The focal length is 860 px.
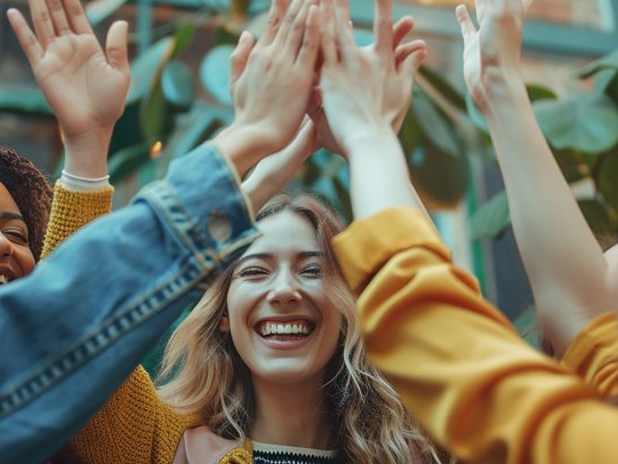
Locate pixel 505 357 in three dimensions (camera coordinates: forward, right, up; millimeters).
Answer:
(724, 164, -104)

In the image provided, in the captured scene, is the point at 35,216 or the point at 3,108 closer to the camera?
the point at 35,216

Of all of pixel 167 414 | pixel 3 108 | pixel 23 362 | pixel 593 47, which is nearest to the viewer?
pixel 23 362

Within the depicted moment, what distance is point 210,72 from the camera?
7.07 ft

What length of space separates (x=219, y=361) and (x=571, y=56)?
2.34m

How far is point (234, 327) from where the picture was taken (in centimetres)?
147

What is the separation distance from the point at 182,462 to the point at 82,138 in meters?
0.53

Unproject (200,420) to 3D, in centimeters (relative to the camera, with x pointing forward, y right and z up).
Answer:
(144, -18, -32)

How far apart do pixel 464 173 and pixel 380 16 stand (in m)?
1.24

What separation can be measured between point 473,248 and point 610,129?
46.5 inches

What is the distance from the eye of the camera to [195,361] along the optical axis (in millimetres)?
1549

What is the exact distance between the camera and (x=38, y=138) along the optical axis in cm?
287

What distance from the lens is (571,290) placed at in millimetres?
1047

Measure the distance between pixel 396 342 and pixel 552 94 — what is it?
5.21 feet

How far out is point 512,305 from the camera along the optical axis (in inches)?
121

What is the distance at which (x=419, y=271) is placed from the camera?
2.57 feet

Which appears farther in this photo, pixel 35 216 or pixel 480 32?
pixel 35 216

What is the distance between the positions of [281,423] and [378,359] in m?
0.71

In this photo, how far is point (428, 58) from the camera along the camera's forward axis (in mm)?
3236

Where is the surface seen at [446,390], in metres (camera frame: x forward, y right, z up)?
(0.73, 0.12, -0.13)

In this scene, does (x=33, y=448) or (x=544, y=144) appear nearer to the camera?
(x=33, y=448)

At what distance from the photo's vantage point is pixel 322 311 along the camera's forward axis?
1.46 m

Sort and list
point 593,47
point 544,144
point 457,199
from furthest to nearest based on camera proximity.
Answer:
point 593,47, point 457,199, point 544,144
